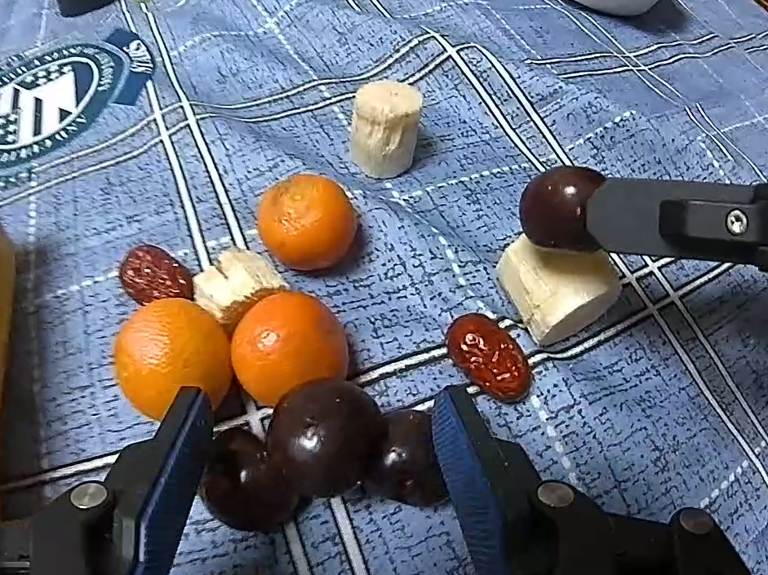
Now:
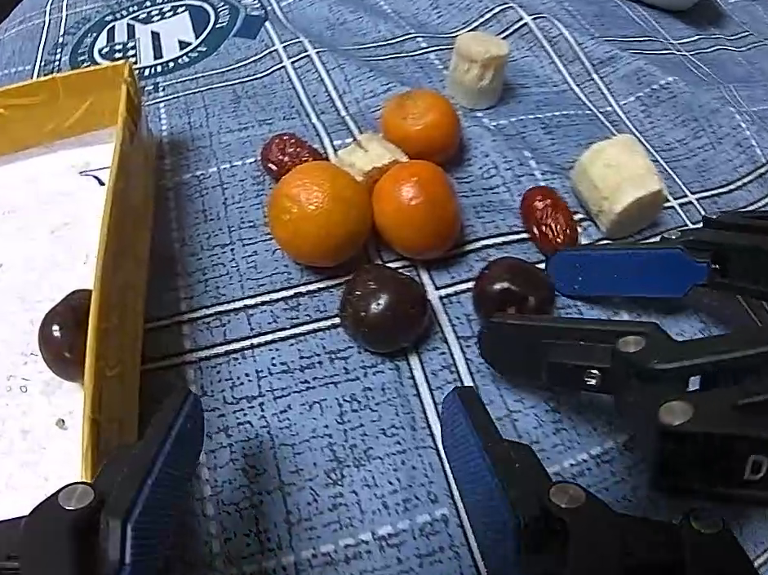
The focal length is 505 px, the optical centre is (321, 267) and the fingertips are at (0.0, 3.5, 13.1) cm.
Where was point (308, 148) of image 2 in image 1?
[169, 264]
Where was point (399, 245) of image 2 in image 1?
[264, 400]
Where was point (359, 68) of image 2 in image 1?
[244, 137]
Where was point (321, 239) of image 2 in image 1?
[165, 403]
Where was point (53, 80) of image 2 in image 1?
out of view
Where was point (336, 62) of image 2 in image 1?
[217, 132]
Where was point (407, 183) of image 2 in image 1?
[270, 326]
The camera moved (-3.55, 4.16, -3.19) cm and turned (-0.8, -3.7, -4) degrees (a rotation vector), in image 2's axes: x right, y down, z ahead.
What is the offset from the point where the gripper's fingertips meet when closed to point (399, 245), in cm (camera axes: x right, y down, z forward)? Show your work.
In image 1: (264, 400)
Lens distortion: small
Corrected for the turn = (264, 400) rotated by (0.8, 3.7, 4) degrees = (288, 389)
Shift in y = 389 - 245 = 144 px
Pixels from centre = 389 - 267 = 122 px
Depth = (focal length * move down - pixels from centre * move ahead) / shift = (505 * 4.16 - 122 * (-3.19)) / 144 = (2100.8 - (-389.18)) / 144 = 2489.98 / 144 = 17.3 cm
Right of the camera = (x - centre x) * depth / focal length = (399 - 321) * 17.3 / 505 = 2.7 cm
Down from the camera = (y - centre y) * depth / focal length = (245 - 267) * 17.3 / 505 = -0.8 cm
From the fingertips = (right, down, depth) - fingertips = (2.7, -0.8, 17.3) - (0.0, 3.5, 13.1) = (2.7, -4.3, 4.2) cm
Would the fingertips close on that exact spot? no
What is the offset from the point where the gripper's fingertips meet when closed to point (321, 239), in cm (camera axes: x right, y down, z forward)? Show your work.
In image 1: (165, 403)
Lens distortion: small
Corrected for the turn = (165, 403) rotated by (0.8, 3.7, 4) degrees = (192, 383)
Shift in y = 383 - 239 = 144 px
Pixels from centre = 383 - 267 = 116 px
Depth = (focal length * move down - pixels from centre * move ahead) / shift = (505 * 4.16 - 116 * (-3.19)) / 144 = (2100.8 - (-370.04)) / 144 = 2470.84 / 144 = 17.2 cm
Right of the camera = (x - centre x) * depth / focal length = (321 - 321) * 17.2 / 505 = 0.0 cm
Down from the camera = (y - centre y) * depth / focal length = (239 - 267) * 17.2 / 505 = -1.0 cm
From the fingertips = (right, down, depth) - fingertips = (0.0, -1.0, 17.2) - (0.0, 3.5, 13.1) = (0.0, -4.5, 4.1) cm
Would the fingertips close on that exact spot? no
